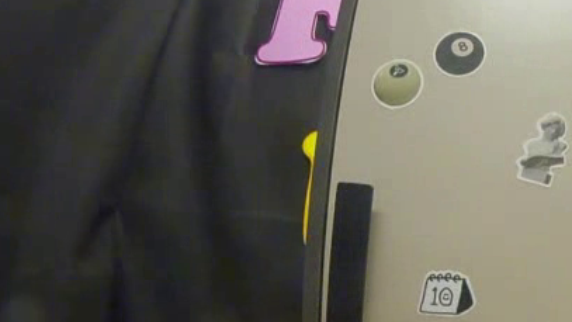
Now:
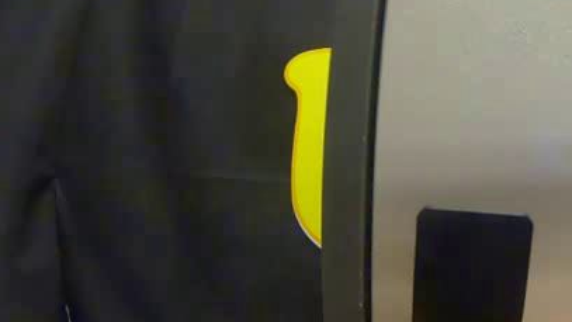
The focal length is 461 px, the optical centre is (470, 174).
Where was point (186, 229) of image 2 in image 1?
[220, 254]
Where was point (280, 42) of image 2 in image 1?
[298, 123]
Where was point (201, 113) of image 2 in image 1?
[240, 168]
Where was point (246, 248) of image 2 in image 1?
[266, 269]
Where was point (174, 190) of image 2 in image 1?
[214, 224]
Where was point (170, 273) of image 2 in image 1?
[203, 288]
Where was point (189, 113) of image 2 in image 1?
[230, 168]
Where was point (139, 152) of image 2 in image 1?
[188, 194]
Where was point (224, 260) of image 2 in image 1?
[247, 279]
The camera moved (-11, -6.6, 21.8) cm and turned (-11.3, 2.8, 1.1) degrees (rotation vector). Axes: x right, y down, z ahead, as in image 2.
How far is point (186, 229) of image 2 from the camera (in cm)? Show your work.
In image 1: (220, 254)
Lens distortion: too large to triangulate
Estimated depth ≈ 62.7 cm
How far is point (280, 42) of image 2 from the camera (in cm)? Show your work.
In image 1: (298, 123)
Lens distortion: too large to triangulate
Estimated depth ≈ 61.5 cm
